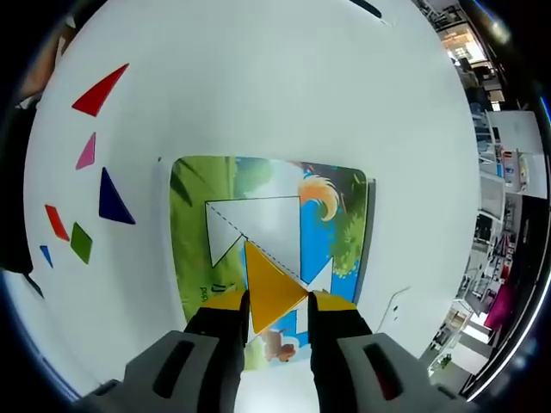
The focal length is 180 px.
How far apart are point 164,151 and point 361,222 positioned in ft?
0.55

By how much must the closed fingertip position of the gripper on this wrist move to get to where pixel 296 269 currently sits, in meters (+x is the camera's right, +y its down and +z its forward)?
(0.003, -0.009, 0.002)

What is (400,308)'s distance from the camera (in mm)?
230

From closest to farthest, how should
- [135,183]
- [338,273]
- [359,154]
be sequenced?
[135,183] < [338,273] < [359,154]

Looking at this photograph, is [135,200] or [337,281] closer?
[135,200]

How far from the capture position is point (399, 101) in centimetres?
17.7

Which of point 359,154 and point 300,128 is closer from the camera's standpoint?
point 300,128

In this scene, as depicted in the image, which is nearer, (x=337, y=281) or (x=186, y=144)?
(x=186, y=144)

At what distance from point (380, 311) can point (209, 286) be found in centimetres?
24.2

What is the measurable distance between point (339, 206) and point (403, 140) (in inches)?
5.87

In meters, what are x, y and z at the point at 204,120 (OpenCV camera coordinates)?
(-0.056, -0.067, 0.119)

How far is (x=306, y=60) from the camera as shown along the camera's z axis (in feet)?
0.44

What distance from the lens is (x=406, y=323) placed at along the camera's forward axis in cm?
25.7

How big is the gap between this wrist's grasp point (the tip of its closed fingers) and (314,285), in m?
0.02

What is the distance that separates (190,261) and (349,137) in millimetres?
170

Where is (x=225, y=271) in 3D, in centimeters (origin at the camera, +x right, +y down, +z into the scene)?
(-3.6, 4.4, 11.5)

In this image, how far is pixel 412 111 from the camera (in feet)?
0.61

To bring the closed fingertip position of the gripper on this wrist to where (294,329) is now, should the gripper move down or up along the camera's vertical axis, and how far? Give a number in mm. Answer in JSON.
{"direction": "down", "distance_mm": 52}

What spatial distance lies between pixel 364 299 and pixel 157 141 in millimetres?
272

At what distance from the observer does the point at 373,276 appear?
18.7cm

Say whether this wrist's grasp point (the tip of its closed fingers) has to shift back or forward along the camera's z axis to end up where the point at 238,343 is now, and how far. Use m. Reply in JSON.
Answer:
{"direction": "back", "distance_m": 0.065}

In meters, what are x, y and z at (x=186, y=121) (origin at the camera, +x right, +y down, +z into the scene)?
(-0.070, -0.066, 0.115)

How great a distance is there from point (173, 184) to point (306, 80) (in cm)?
14.2

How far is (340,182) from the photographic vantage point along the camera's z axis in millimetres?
135

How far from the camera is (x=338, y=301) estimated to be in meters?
0.09

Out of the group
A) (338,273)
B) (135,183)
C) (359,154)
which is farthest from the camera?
(359,154)

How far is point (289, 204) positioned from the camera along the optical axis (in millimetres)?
124
